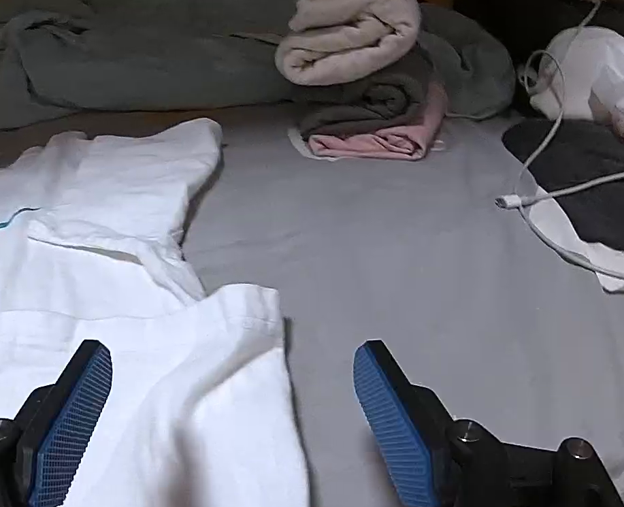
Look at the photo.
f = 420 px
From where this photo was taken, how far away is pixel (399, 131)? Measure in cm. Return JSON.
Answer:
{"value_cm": 39.9}
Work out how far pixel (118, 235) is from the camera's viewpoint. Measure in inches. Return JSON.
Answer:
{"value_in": 10.1}
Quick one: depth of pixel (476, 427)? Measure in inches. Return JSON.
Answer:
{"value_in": 3.1}
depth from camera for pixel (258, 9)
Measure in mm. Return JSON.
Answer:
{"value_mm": 659}
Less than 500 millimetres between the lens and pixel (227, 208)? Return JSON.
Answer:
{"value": true}
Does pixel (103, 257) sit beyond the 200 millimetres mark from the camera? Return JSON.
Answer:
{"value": true}
